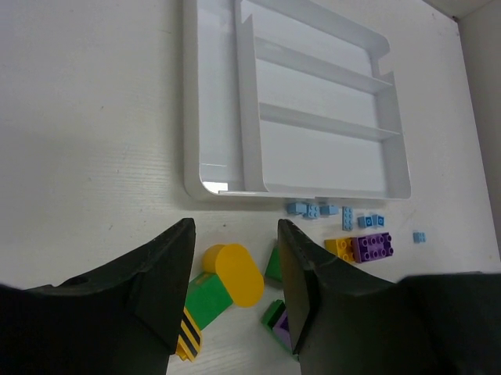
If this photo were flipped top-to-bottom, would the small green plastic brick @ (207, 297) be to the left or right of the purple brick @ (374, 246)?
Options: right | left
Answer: left
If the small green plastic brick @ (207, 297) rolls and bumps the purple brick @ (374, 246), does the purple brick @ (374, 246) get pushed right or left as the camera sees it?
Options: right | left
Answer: right
